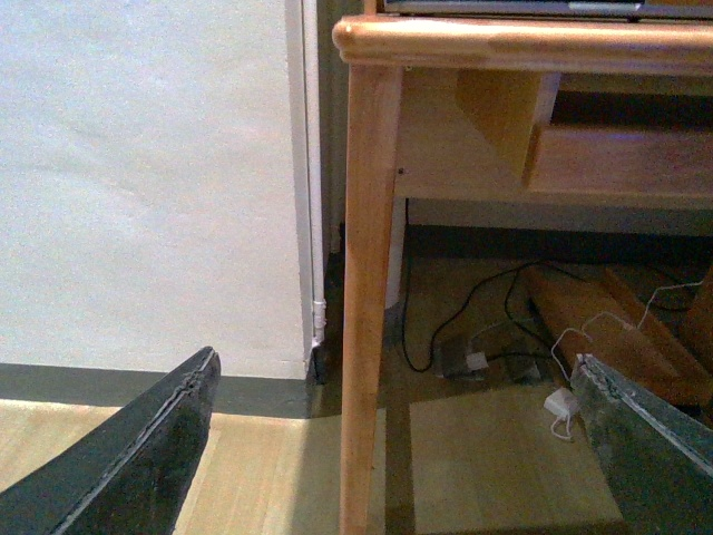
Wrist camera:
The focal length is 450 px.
Is the spot at pixel x=124, y=163 or is the spot at pixel x=543, y=483 the farther one from the camera? The spot at pixel x=543, y=483 is further.
Is the spot at pixel x=358, y=503 or is the spot at pixel x=253, y=292 the farther one from the camera? The spot at pixel x=253, y=292 is further.
Is the spot at pixel x=319, y=42 or is the spot at pixel x=104, y=279 the farther one from the camera? The spot at pixel x=104, y=279 is further.
